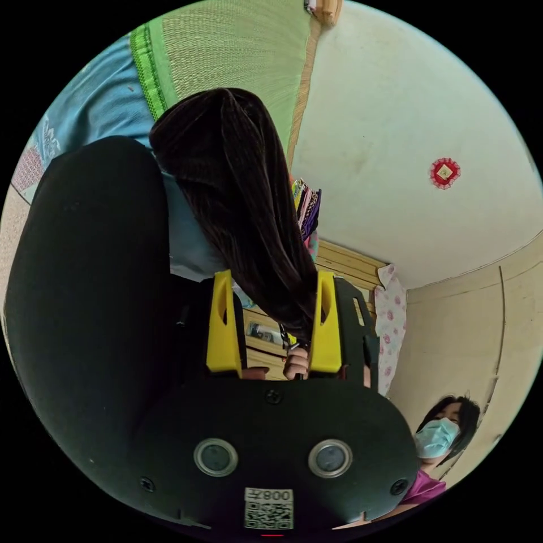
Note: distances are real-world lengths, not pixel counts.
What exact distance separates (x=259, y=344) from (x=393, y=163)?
101.19 inches

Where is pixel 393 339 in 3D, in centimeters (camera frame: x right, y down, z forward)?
(218.6, 112.3, 227.4)

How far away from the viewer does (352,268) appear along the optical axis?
251.7cm

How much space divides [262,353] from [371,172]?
2496mm

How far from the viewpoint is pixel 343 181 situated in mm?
1415

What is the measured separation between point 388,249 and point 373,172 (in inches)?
57.26

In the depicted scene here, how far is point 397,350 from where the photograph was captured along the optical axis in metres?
2.225

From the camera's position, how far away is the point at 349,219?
1.927m

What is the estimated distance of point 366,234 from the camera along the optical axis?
207.1 centimetres

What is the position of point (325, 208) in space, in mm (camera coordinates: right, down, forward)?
(669, -892, 1882)

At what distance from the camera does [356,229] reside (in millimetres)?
2057

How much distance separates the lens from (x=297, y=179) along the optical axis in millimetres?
1539

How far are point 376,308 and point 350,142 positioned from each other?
2490 mm

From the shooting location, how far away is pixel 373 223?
180.6 centimetres

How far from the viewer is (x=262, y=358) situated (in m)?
2.029

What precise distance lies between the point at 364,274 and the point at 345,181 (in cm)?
168.5

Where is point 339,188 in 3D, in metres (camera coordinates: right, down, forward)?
(0.729, -0.988, 1.512)
